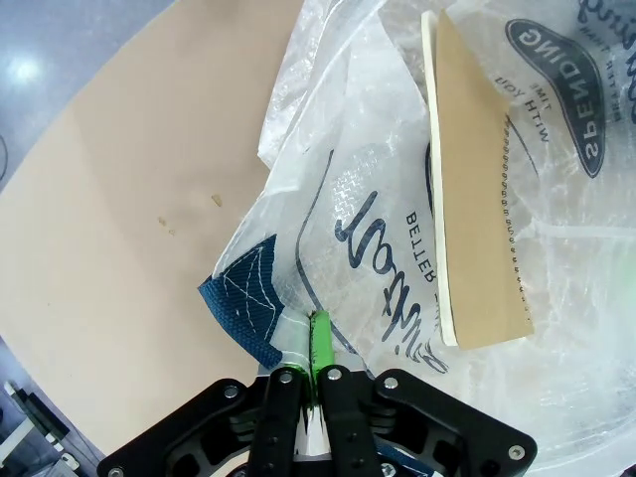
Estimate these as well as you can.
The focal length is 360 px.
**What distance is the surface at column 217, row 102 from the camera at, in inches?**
12.1 in

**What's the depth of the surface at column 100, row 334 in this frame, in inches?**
13.6 in

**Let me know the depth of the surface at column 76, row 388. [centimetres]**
36.0 cm

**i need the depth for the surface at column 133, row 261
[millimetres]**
332 mm

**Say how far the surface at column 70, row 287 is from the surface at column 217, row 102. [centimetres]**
25.9 cm

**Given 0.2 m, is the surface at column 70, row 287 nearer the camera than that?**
no

